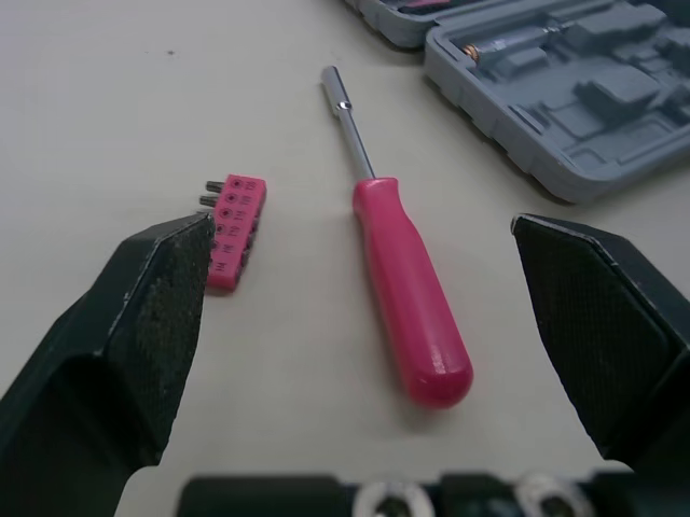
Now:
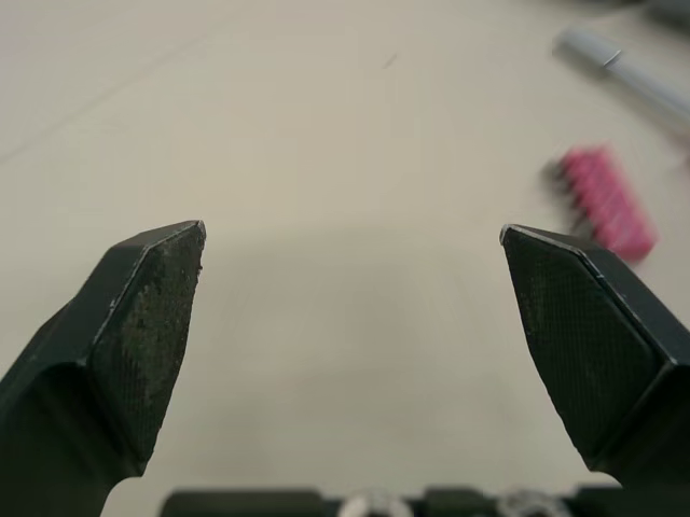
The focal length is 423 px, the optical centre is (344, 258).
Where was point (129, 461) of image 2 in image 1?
on the gripper
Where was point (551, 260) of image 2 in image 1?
on the gripper
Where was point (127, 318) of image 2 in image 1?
on the gripper
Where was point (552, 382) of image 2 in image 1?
on the gripper
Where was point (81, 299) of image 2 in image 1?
on the gripper
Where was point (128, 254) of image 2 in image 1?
on the gripper
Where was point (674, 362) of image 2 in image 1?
on the gripper
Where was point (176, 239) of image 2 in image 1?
on the gripper
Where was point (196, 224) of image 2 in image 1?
on the gripper
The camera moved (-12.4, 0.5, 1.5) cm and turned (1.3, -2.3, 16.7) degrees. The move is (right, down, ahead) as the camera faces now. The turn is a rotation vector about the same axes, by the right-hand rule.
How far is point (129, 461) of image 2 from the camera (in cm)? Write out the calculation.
Same point in image 1: it moves with the camera, so can't triangulate
Depth by eye ~ 6.5 cm
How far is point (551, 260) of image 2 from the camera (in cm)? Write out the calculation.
Same point in image 1: it moves with the camera, so can't triangulate
Depth by eye ~ 7.8 cm
